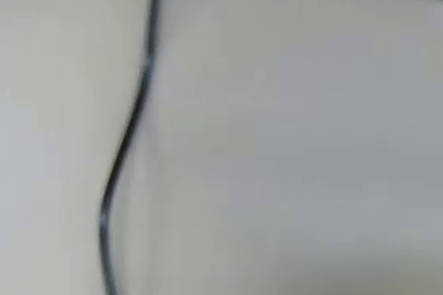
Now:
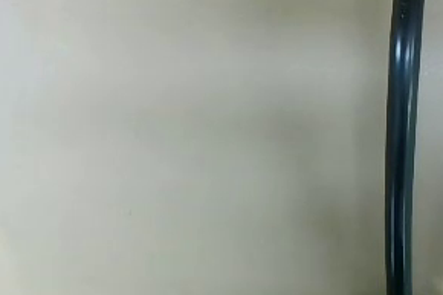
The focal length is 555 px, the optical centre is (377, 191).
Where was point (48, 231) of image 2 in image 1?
out of view
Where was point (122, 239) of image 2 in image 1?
[27, 285]
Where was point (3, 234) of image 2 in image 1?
out of view
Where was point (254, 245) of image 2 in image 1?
[72, 293]
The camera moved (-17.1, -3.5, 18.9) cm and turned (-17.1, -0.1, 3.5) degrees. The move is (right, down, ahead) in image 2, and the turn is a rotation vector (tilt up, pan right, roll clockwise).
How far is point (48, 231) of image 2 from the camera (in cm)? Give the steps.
Same point in image 1: out of view, so can't triangulate
Depth by eye ≈ 15.6 cm
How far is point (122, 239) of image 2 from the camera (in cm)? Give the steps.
Same point in image 1: (27, 285)
Lens distortion: too large to triangulate
Depth by eye ≈ 15.5 cm
